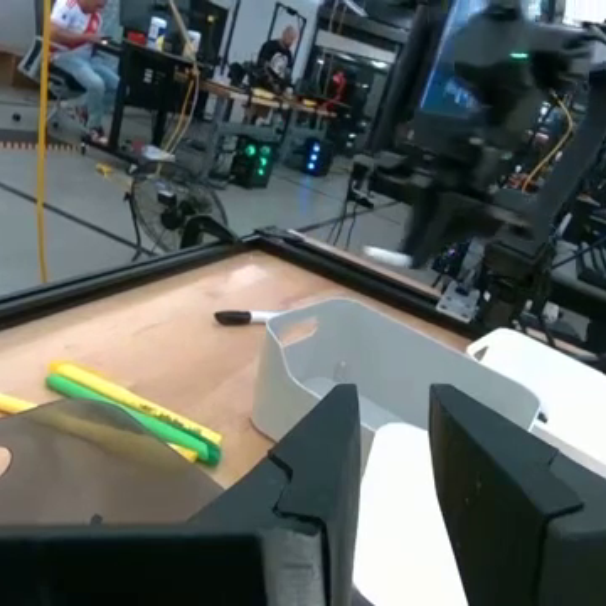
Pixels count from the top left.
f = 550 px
[INFO] the yellow marker seen at (66, 369) axial distance ahead of gripper (millimeters): 249
[INFO] lateral correction for the yellow marker seen at (66, 369): left
